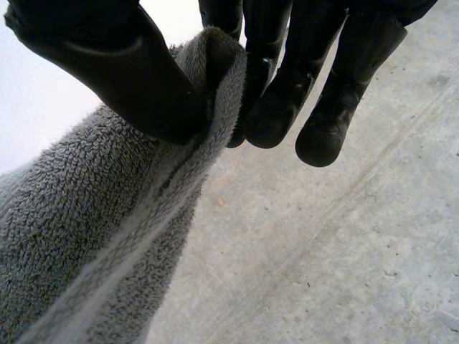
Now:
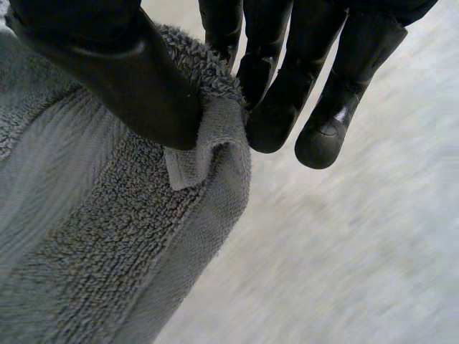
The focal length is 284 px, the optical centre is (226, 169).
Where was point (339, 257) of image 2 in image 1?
out of view
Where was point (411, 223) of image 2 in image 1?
out of view
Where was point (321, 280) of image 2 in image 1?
out of view
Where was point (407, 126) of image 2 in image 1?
out of view
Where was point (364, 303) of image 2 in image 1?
out of view
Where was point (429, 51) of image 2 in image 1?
out of view
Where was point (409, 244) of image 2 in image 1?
out of view
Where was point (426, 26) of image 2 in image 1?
out of view
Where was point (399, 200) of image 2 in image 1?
out of view
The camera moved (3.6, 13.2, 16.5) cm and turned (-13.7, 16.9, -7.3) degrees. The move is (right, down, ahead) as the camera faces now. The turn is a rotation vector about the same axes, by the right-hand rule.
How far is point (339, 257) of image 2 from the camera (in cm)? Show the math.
In image 1: out of view, so can't triangulate
Depth by eye ≈ 49.7 cm
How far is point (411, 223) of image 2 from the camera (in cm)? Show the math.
In image 1: out of view, so can't triangulate
Depth by eye ≈ 50.0 cm
